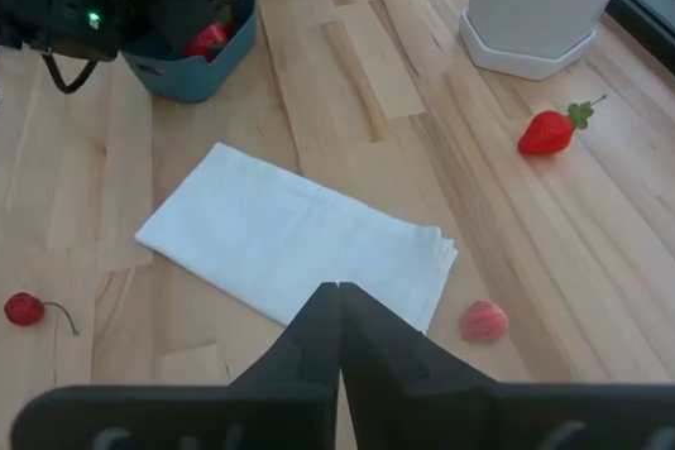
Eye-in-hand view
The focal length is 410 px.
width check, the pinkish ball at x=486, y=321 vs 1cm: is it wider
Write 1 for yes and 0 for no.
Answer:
1
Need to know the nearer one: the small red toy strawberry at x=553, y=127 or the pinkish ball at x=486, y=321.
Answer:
The pinkish ball.
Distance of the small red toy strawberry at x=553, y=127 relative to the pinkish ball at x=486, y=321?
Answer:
About 187mm.
